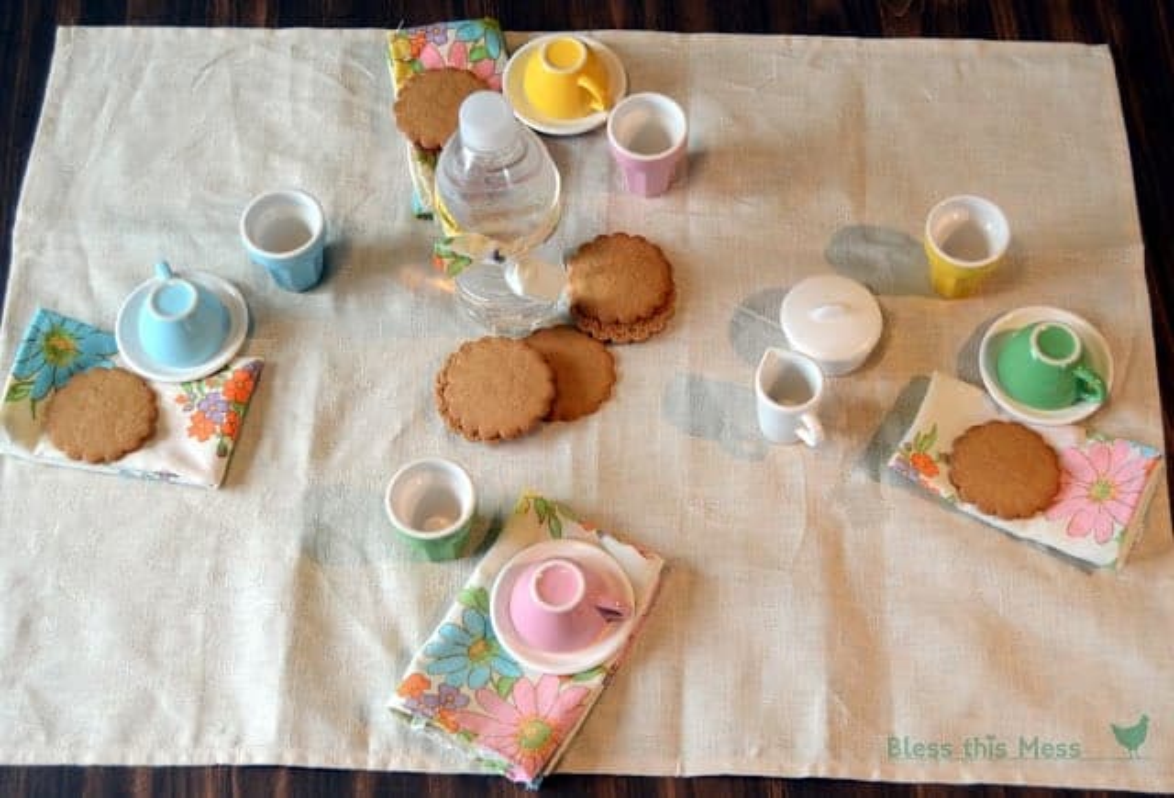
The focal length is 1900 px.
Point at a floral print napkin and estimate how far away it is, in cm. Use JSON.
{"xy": [494, 681], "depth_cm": 99.3}
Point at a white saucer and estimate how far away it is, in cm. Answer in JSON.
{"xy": [567, 657], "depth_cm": 98.7}
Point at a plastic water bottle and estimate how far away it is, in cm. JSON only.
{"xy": [501, 213], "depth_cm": 107.6}
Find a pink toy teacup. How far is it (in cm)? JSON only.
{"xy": [562, 606], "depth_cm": 96.5}
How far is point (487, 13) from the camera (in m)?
1.203
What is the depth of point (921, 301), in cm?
108.9
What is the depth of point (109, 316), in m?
1.100
